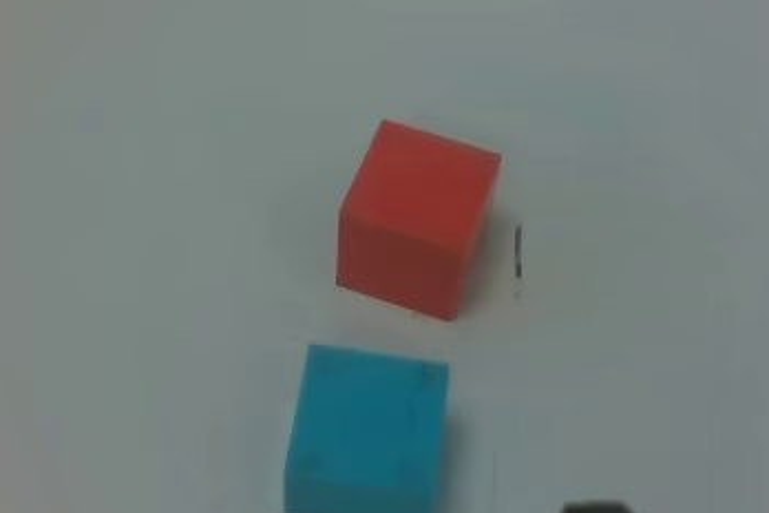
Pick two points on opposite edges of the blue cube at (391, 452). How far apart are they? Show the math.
True span ≈ 4.2 cm
Endpoints: (290, 439), (446, 460)
Span in pixels = √((446 - 290)² + (460 - 439)²) = 157 px
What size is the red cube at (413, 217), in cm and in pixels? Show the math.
True span ≈ 5.4 cm
Endpoints: (386, 299), (441, 136)
Span in pixels = √((441 - 386)² + (299 - 136)²) = 172 px
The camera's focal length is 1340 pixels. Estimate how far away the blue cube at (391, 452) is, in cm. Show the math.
Distance from the camera = focal length × true span / span in pixels = 1340 × 4.2 / 157 = 35.8 cm
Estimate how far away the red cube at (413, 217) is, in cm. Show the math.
Distance from the camera = focal length × true span / span in pixels = 1340 × 5.4 / 172 = 42.1 cm
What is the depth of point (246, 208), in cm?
45.1
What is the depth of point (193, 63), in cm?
49.1
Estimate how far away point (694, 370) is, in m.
0.42
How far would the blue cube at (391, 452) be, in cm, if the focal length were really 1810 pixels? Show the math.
Distance from the camera = focal length × true span / span in pixels = 1810 × 4.2 / 157 = 48.4 cm
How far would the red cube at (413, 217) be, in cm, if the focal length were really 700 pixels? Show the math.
Distance from the camera = focal length × true span / span in pixels = 700 × 5.4 / 172 = 22.0 cm
